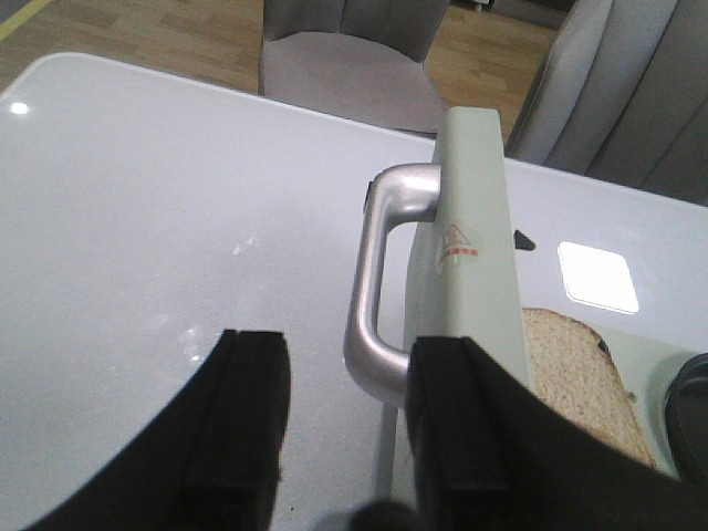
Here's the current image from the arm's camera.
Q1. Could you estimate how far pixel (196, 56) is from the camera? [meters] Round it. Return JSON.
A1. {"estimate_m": 2.19}

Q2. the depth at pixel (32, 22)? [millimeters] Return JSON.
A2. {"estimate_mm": 2099}

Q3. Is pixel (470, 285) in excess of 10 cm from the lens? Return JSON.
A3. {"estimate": true}

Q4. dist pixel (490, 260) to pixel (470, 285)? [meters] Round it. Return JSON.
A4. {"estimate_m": 0.02}

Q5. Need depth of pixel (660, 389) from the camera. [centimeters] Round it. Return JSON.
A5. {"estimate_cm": 45}

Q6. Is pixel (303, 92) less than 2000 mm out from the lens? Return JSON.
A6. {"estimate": true}

